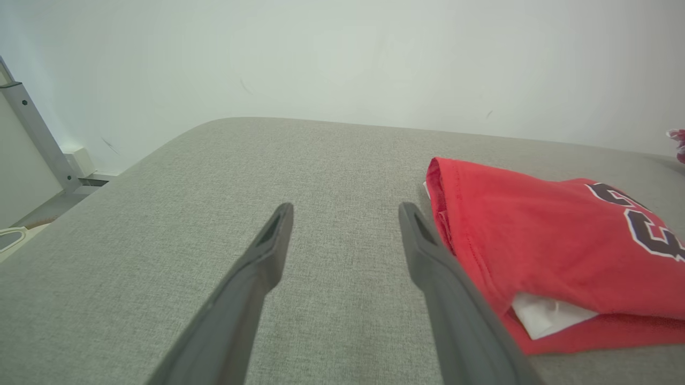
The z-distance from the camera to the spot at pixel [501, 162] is 0.345 metres.
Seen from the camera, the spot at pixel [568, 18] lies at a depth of 0.485 metres.
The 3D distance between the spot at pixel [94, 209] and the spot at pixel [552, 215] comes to 0.437 metres.
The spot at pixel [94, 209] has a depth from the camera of 0.263 metres.
